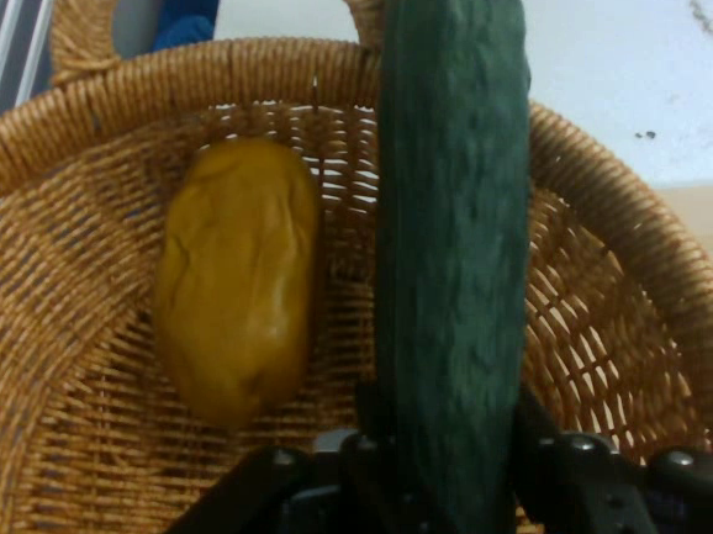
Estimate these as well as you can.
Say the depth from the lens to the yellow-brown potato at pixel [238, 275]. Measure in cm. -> 21.6
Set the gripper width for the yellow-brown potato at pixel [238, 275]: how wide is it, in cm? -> 4.9
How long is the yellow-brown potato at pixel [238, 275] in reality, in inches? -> 3.7
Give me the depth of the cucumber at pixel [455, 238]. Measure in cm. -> 14.7
